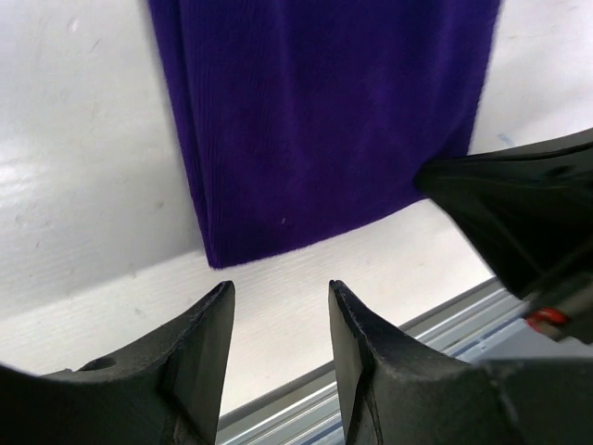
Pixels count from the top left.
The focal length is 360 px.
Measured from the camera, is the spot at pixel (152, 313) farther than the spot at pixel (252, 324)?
No.

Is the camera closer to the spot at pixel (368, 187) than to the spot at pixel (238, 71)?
No.

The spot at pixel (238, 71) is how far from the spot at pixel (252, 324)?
About 138 mm.

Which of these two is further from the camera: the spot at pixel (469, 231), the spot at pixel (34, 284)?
The spot at pixel (469, 231).

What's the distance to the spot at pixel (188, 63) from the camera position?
About 124 mm.

